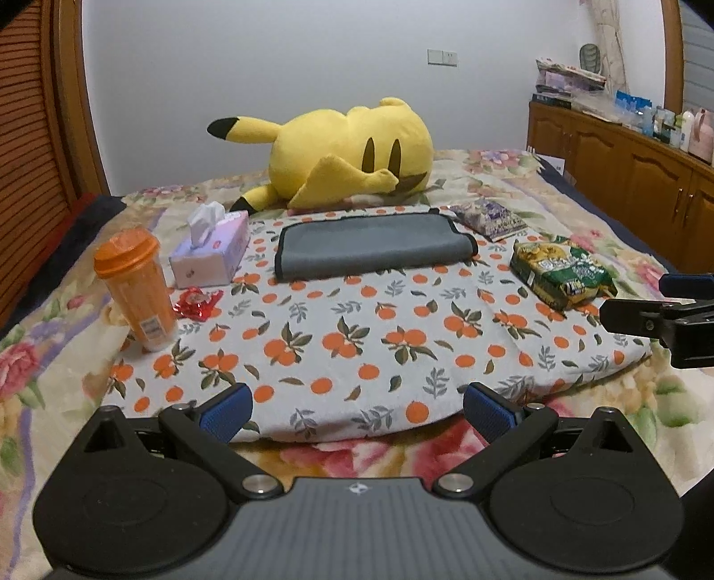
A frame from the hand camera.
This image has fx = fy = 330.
**Question:** What is the distance between the camera and the spot at [165, 175]?
**Answer:** I'd estimate 1533 mm.

**Question:** What's the depth of the floral-quilted bed located at [577, 212] in this frame?
**Answer:** I'd estimate 716 mm.

**Question:** distance from camera to the spot at [488, 310]?
**Answer:** About 391 mm from the camera.

